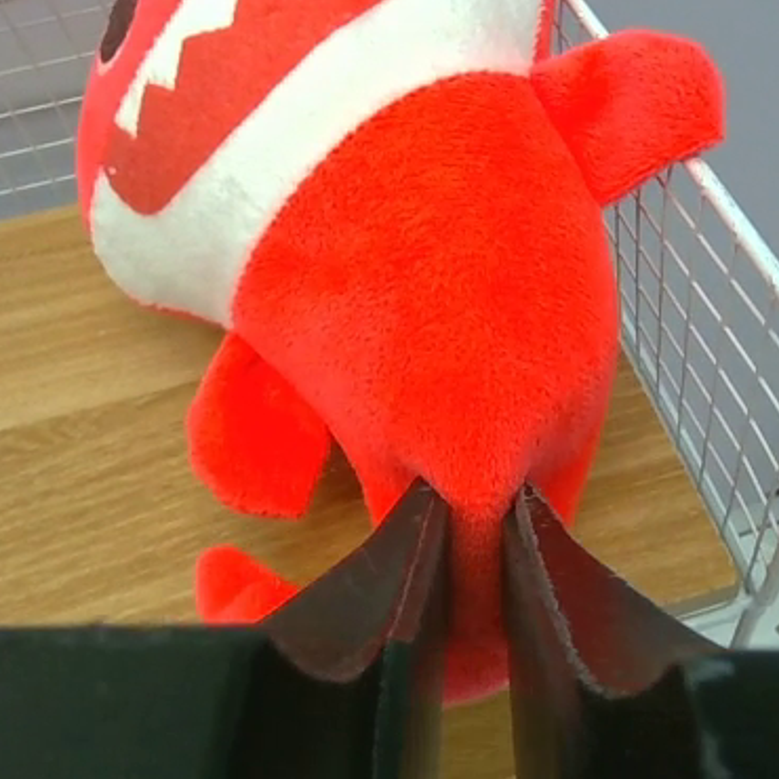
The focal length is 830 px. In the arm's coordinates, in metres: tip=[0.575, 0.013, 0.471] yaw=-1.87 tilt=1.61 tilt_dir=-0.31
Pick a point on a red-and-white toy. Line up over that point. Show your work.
Red-and-white toy: at (401, 234)
Going straight down, the gripper lands at: (474, 491)
Offset right in the picture ≈ -0.009 m
Offset up in the picture ≈ 0.028 m
Picture right, in the arm's axes = (cos(yaw), sin(yaw)) = (cos(-1.87), sin(-1.87)) = (-0.295, -0.956)
Picture up, in the arm's axes = (-sin(yaw), cos(yaw)) = (0.956, -0.295)
Move = offset right × picture right + offset up × picture up = -0.009 × (-0.295, -0.956) + 0.028 × (0.956, -0.295) = (0.029, 0.000) m
Target = tip + move = (0.575, 0.013) + (0.029, 0.000) = (0.604, 0.013) m
Distance to move = √(0.029² + 0.000²) = 0.029 m
Lined up already (within 0.02 m)? 0.029 ≥ 0.02, so no
